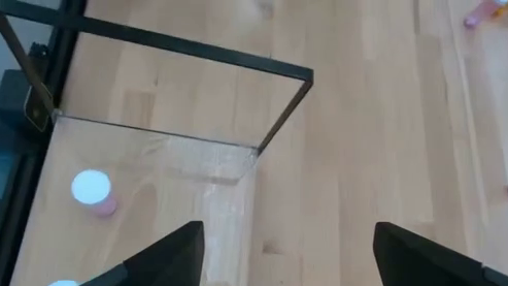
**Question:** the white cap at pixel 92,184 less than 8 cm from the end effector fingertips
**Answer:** no

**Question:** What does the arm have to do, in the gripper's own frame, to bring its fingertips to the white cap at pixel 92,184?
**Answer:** 13.1 cm left, then 3.1 cm down, then 13.4 cm forward

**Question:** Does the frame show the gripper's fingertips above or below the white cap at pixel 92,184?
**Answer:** below

